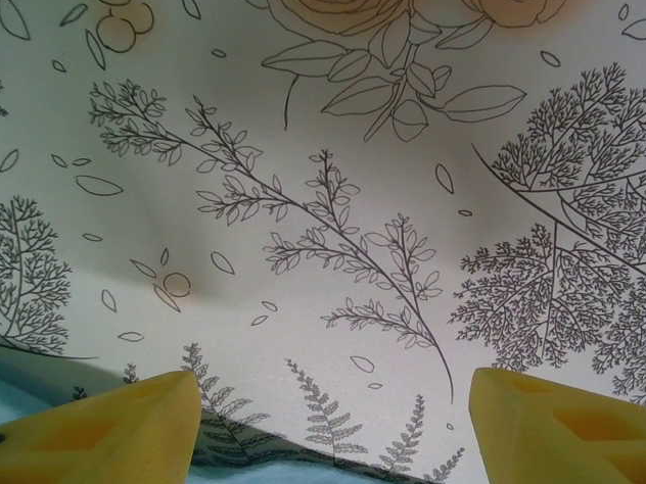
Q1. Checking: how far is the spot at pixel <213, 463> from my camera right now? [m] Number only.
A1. 0.130

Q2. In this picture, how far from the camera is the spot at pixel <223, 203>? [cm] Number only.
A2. 10.3

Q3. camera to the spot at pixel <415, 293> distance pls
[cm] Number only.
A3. 11.4

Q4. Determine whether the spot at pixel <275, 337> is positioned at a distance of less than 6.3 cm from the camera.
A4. nope

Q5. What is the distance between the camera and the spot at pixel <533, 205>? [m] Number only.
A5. 0.107

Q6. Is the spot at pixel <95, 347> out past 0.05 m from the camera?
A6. yep

